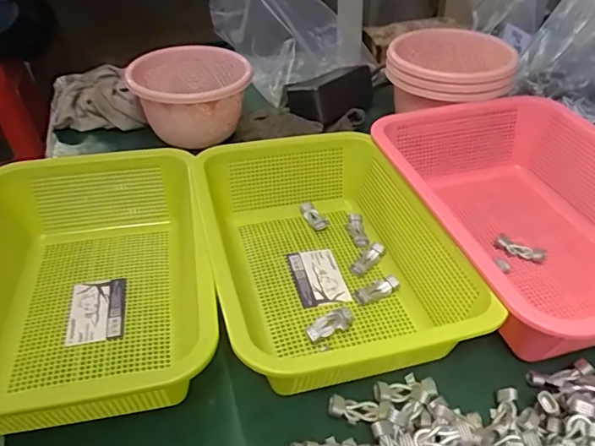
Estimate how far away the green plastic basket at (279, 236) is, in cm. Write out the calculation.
Opposite edges: (231, 349), (490, 290)
Real span ≈ 22.8 cm
Span in the image = √((490 - 231)² + (349 - 290)²) = 266 px
Focal length ≈ 500 px
Depth = focal length · real span / span in the image = 500 · 22.8 / 266 = 42.9 cm
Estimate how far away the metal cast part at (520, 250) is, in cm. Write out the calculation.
Opposite edges: (494, 240), (545, 260)
Real span ≈ 5.2 cm
Span in the image = √((545 - 494)² + (260 - 240)²) = 55 px
Depth = focal length · real span / span in the image = 500 · 5.2 / 55 = 47.3 cm
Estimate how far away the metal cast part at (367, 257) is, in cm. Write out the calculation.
Opposite edges: (352, 273), (383, 245)
Real span ≈ 3.8 cm
Span in the image = √((383 - 352)² + (273 - 245)²) = 42 px
Depth = focal length · real span / span in the image = 500 · 3.8 / 42 = 45.2 cm
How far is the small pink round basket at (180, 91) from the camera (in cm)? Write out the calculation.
Opposite edges: (124, 78), (251, 78)
Real span ≈ 15.8 cm
Span in the image = 251 - 124 = 127 px
Depth = focal length · real span / span in the image = 500 · 15.8 / 127 = 62.2 cm
